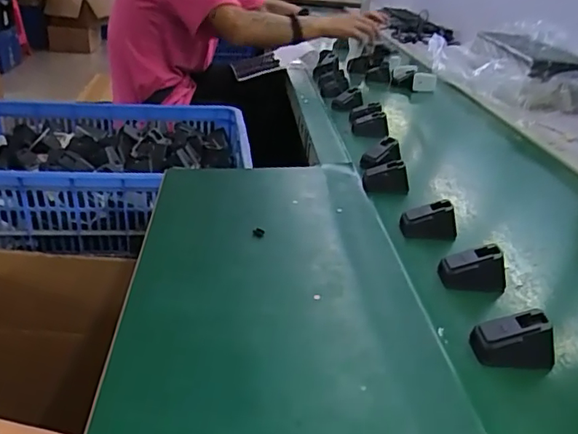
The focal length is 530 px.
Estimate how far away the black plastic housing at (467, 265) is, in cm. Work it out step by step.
Edge pixels: (437, 268), (505, 268)
True size ~ 7.3 cm
Size in the image = 505 - 437 = 68 px
Distance from the camera = focal length * true size / size in the image = 530 * 7.3 / 68 = 56.9 cm
